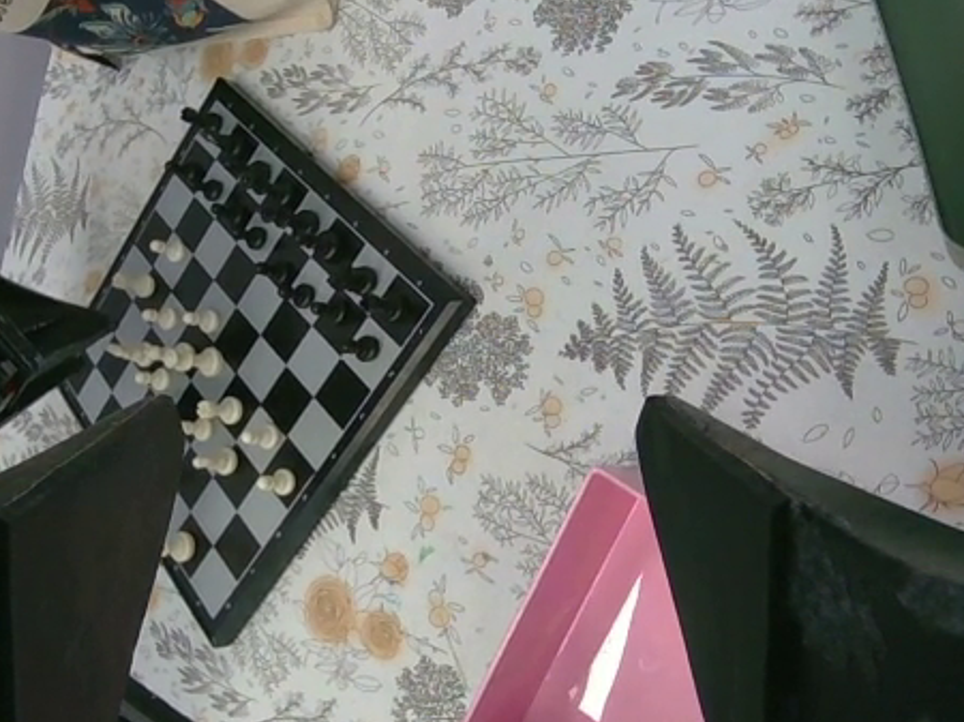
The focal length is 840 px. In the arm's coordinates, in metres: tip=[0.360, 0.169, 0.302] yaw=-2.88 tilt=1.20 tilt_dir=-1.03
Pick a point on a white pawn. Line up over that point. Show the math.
White pawn: pixel (221, 463)
Where the gripper would land: (777, 477)
Gap right in the picture: about -0.331 m
Gap up in the picture: about 0.018 m
Picture right, in the arm's axes = (cos(yaw), sin(yaw)) = (cos(-2.88), sin(-2.88)) = (-0.966, -0.259)
Picture up, in the arm's axes = (-sin(yaw), cos(yaw)) = (0.259, -0.966)
Move = gap right * picture right + gap up * picture up = -0.331 * (-0.966, -0.259) + 0.018 * (0.259, -0.966) = (0.324, 0.068) m
Goal = tip + move = (0.360, 0.169) + (0.324, 0.068) = (0.684, 0.237) m
Length of the move = sqrt(0.324^2 + 0.068^2) = 0.331 m
Already lined up (within 0.02 m)? 0.331 >= 0.02, so no
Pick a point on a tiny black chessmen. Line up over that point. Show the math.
Tiny black chessmen: pixel (268, 305)
Where the gripper would land: (777, 477)
Gap right in the picture: about -0.297 m
Gap up in the picture: about 0.119 m
Picture right, in the arm's axes = (cos(yaw), sin(yaw)) = (cos(-2.88), sin(-2.88)) = (-0.966, -0.259)
Picture up, in the arm's axes = (-sin(yaw), cos(yaw)) = (0.259, -0.966)
Move = gap right * picture right + gap up * picture up = -0.297 * (-0.966, -0.259) + 0.119 * (0.259, -0.966) = (0.318, -0.038) m
Goal = tip + move = (0.360, 0.169) + (0.318, -0.038) = (0.678, 0.131) m
Length of the move = sqrt(0.318^2 + (-0.038)^2) = 0.320 m
Already lined up (within 0.02 m)? 0.320 >= 0.02, so no
